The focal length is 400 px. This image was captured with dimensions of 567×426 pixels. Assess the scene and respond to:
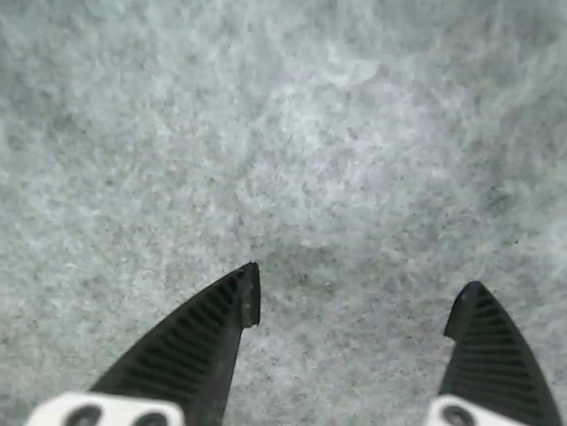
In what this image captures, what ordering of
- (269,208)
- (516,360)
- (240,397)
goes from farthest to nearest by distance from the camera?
1. (240,397)
2. (269,208)
3. (516,360)

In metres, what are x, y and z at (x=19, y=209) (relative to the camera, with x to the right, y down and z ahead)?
(-0.077, -0.001, 0.112)

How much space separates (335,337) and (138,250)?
69 mm

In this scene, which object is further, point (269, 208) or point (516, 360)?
point (269, 208)

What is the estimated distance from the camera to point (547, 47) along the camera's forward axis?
10.6 cm

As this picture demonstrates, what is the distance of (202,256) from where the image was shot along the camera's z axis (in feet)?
0.40

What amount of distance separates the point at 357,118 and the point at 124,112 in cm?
6.2

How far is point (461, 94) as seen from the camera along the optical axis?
10.9 centimetres

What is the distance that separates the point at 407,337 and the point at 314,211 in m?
0.06

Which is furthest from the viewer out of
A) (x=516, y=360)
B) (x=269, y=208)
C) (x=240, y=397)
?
(x=240, y=397)

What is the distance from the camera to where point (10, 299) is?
0.399 ft

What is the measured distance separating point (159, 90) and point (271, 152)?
1.30 inches

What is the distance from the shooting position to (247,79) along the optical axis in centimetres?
10.4

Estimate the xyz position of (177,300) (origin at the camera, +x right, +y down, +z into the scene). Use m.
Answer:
(-0.036, 0.027, 0.125)

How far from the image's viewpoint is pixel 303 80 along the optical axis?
10.6cm

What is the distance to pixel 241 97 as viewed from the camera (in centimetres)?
10.6

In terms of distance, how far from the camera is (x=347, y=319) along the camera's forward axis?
13.2cm

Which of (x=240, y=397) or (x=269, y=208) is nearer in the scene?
(x=269, y=208)

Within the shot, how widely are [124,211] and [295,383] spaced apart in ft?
0.27

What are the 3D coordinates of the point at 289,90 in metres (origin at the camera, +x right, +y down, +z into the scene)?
(-0.001, -0.033, 0.106)

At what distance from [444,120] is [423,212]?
2.7 centimetres

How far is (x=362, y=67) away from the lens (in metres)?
0.10

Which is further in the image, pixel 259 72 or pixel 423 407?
pixel 423 407
